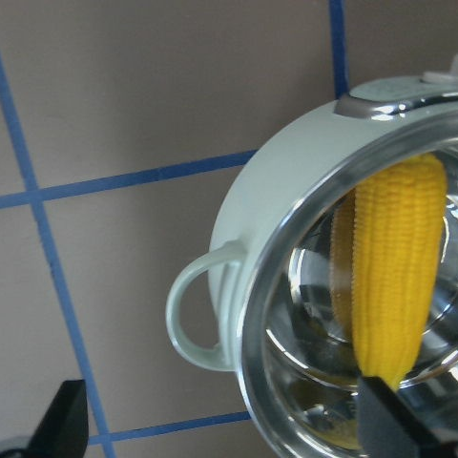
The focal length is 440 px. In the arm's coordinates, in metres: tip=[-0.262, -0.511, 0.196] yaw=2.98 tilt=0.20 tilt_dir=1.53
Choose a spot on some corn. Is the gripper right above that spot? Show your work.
Corn: pixel (401, 202)
Going straight down, the gripper lands at: (192, 227)
Gap right in the image ≈ 0.113 m
Gap up in the image ≈ 0.043 m
Image right, in the arm's axes = (cos(yaw), sin(yaw)) = (cos(2.98), sin(2.98)) = (-0.987, 0.161)
Image up, in the arm's axes = (-sin(yaw), cos(yaw)) = (-0.161, -0.987)
Move = gap right × image right + gap up × image up = 0.113 × (-0.987, 0.161) + 0.043 × (-0.161, -0.987) = (-0.118, -0.024) m
Goal = tip + move = (-0.262, -0.511) + (-0.118, -0.024) = (-0.380, -0.535) m
Distance to move = √((-0.118)² + (-0.024)²) = 0.120 m
Lined up (within 0.02 m)? 0.120 ≥ 0.02, so no
